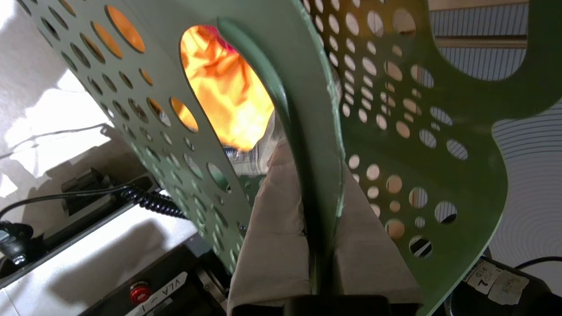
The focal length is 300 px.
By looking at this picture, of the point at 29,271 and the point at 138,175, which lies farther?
the point at 138,175

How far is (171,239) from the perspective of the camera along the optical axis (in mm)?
422

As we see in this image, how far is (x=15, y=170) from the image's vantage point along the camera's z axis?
0.53m

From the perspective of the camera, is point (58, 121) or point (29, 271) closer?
point (29, 271)

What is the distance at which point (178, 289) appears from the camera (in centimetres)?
46.2

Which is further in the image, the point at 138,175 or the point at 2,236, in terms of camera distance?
the point at 138,175

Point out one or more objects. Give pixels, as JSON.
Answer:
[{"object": "basket wall", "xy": [424, 155]}]

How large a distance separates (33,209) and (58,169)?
8.1 centimetres

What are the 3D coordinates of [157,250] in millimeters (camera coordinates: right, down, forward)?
(-173, 131, 416)

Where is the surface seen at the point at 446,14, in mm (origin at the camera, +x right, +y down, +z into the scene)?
(404, -352, 738)

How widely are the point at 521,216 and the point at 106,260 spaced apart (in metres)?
0.87

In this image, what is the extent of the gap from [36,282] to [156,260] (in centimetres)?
13.4

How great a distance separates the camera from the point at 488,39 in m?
0.68

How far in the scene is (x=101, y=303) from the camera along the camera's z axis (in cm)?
39.8

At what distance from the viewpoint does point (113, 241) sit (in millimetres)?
376

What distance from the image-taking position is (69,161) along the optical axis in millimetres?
557

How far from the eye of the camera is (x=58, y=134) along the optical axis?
1.818 ft

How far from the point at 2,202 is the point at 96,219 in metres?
0.29
